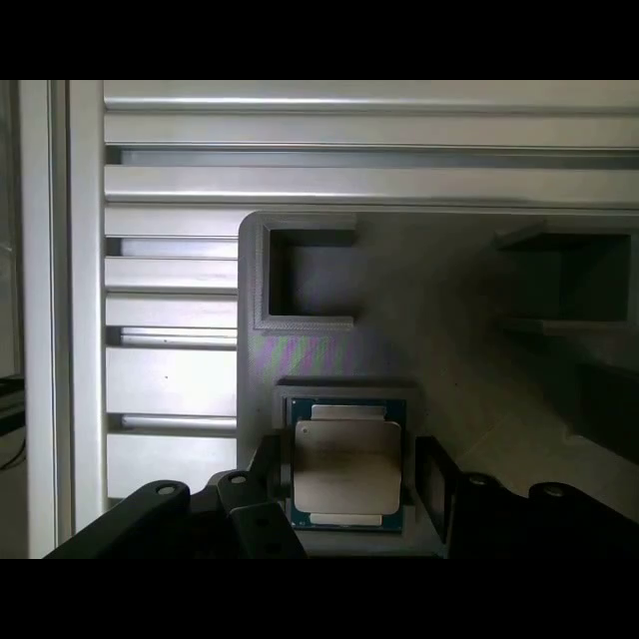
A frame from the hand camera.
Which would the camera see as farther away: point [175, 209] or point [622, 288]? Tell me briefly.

Point [175, 209], I'd say.

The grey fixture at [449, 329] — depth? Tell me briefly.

Depth: 0.161 m.

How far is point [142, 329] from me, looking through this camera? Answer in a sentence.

It's 0.174 m away.

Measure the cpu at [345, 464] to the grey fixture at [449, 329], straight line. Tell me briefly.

Approximately 0.068 m.

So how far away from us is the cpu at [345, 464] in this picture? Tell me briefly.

0.150 m from the camera.

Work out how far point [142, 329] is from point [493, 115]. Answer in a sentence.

I'd say 0.176 m.

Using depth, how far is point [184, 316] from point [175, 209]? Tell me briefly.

Approximately 0.047 m.

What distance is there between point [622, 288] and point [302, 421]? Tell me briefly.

approx 0.118 m

